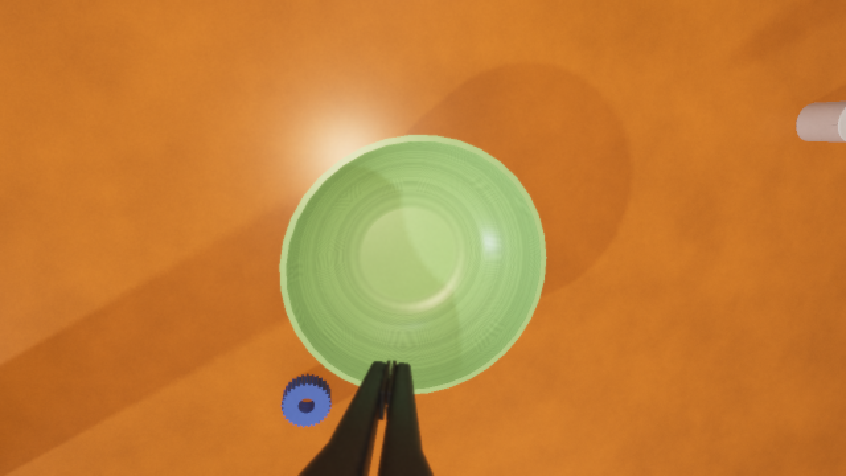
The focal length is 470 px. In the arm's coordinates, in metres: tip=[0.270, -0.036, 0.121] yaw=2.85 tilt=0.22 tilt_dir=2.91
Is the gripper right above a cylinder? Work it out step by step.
Cylinder: at (822, 122)
Spot straight below the gripper: (364, 267)
Error right in the image ~ 0.282 m
Error up in the image ~ 0.098 m
Image right, in the arm's axes = (cos(yaw), sin(yaw)) = (cos(2.85), sin(2.85)) = (-0.958, 0.287)
Image up, in the arm's axes = (-sin(yaw), cos(yaw)) = (-0.287, -0.958)
Move = error right * image right + error up * image up = 0.282 * (-0.958, 0.287) + 0.098 * (-0.287, -0.958) = (-0.298, -0.013) m
New position = tip + move = (0.270, -0.036) + (-0.298, -0.013) = (-0.028, -0.049) m
Distance to move = sqrt((-0.298)**2 + (-0.013)**2) = 0.298 m
Lined up (within 0.02 m)? 0.298 >= 0.02, so no
